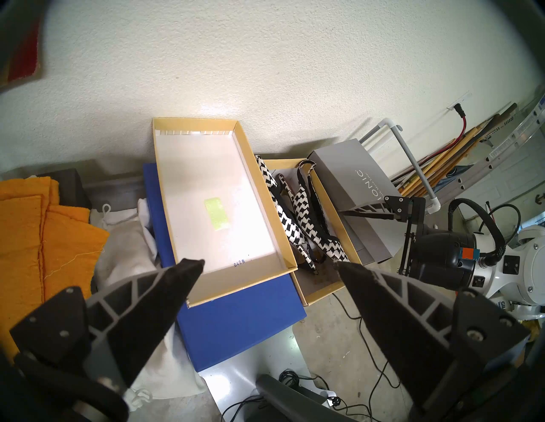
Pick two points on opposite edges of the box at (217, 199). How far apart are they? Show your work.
True size ≈ 15.6 cm
Edge pixels: (165, 214), (266, 186)
Size in pixels = √((266 - 165)² + (214 - 186)²) = 105 px
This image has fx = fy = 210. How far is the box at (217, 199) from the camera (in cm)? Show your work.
Depth = focal length × true size / size in pixels = 210 × 15.6 / 105 = 31.2 cm
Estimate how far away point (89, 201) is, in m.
0.309
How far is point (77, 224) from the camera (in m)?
0.207
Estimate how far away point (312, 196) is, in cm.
44.3
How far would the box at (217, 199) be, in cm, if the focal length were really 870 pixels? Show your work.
Depth = focal length × true size / size in pixels = 870 × 15.6 / 105 = 129.3 cm
